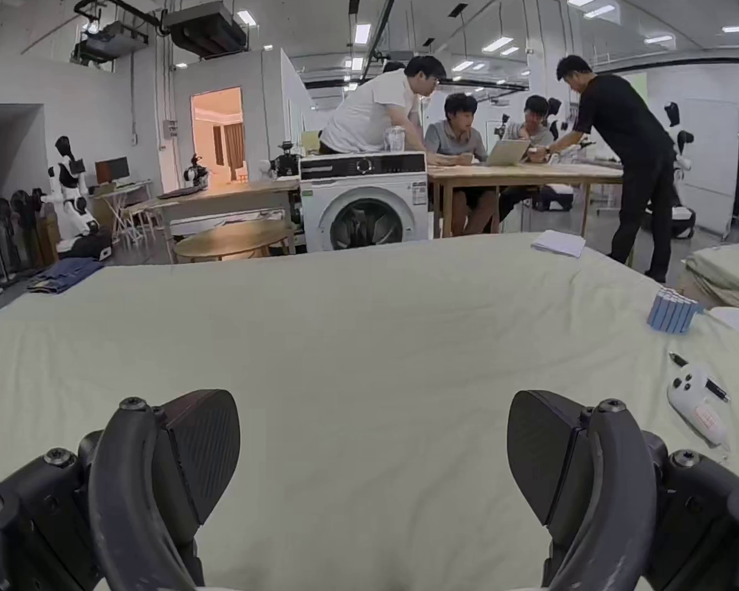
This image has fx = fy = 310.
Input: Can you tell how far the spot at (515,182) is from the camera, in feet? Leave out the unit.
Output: 4.6
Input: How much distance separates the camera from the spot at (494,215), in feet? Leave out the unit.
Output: 6.9
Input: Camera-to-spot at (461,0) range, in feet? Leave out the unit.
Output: 17.6
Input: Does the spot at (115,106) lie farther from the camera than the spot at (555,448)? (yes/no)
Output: yes
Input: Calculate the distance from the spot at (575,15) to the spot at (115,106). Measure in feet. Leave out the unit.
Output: 30.3
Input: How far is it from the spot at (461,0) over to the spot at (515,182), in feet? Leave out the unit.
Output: 26.9
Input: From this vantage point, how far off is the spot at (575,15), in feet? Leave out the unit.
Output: 12.0
